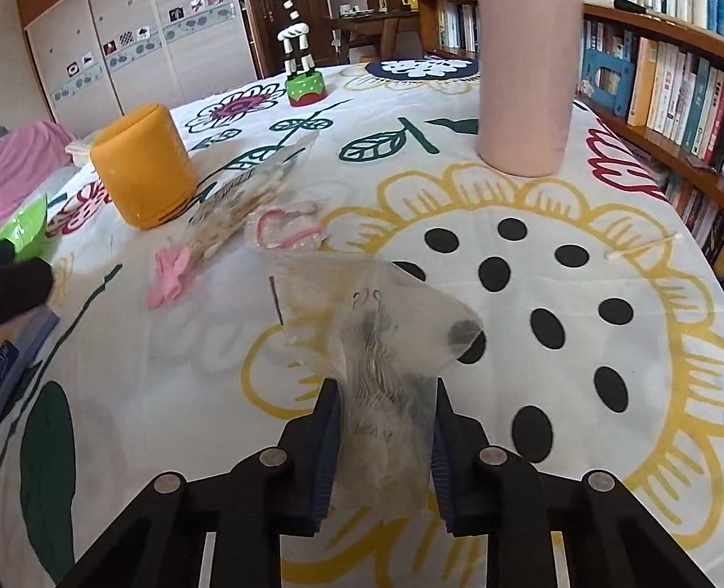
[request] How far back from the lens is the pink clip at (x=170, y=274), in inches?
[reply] 7.3
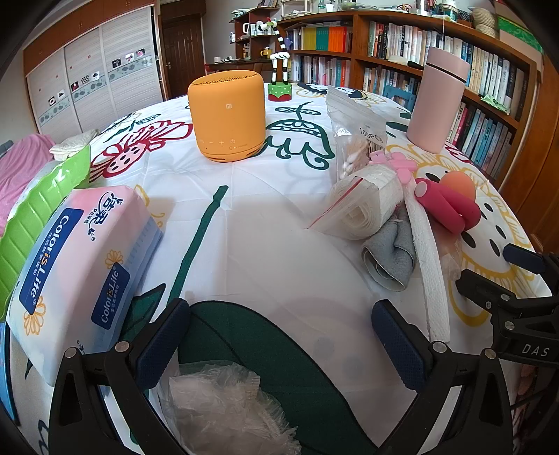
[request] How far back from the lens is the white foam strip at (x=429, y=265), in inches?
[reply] 3.7
